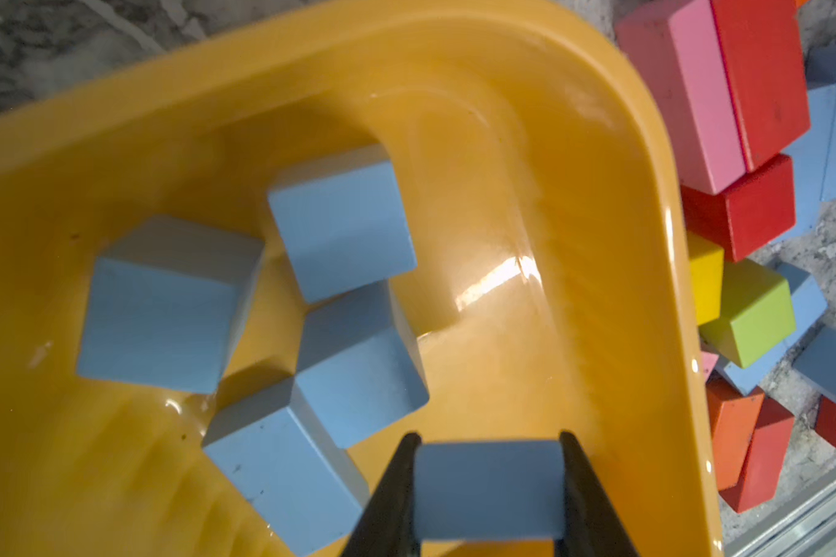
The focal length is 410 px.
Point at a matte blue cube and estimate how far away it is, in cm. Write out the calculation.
Position in the image: (486, 494)
Endpoints: (415, 492), (563, 490)
Span in the image = sqrt((563 - 415)**2 + (492 - 490)**2) = 148 px
Real span ~ 2.6 cm
Depth = focal length * real span / span in the image = 410 * 2.6 / 148 = 7.2 cm
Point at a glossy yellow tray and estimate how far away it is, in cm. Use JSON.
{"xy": [661, 175], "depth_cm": 8.5}
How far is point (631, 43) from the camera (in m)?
0.133
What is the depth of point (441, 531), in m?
0.070
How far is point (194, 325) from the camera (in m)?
0.097
